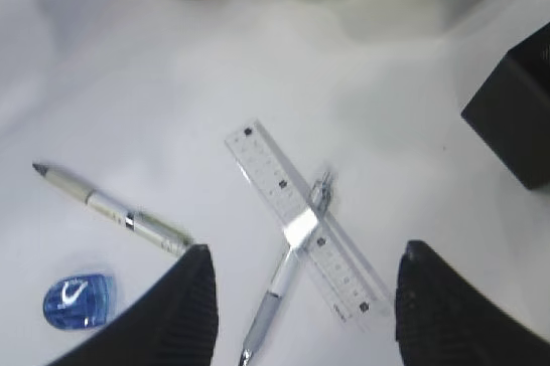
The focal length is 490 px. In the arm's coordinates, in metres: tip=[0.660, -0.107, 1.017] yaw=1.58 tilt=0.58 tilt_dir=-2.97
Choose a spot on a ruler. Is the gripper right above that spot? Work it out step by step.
Ruler: at (306, 227)
Where the gripper would land: (331, 236)
Gap right in the image ≈ -0.017 m
Gap up in the image ≈ 0.006 m
Image right, in the arm's axes = (cos(yaw), sin(yaw)) = (cos(1.58), sin(1.58)) = (-0.009, 1.000)
Image up, in the arm's axes = (-sin(yaw), cos(yaw)) = (-1.000, -0.009)
Move = gap right × image right + gap up × image up = -0.017 × (-0.009, 1.000) + 0.006 × (-1.000, -0.009) = (-0.006, -0.017) m
Goal = tip + move = (0.660, -0.107) + (-0.006, -0.017) = (0.654, -0.124) m
Length of the move = √((-0.006)² + (-0.017)²) = 0.018 m
Lined up (within 0.02 m)? 0.018 < 0.02, so yes
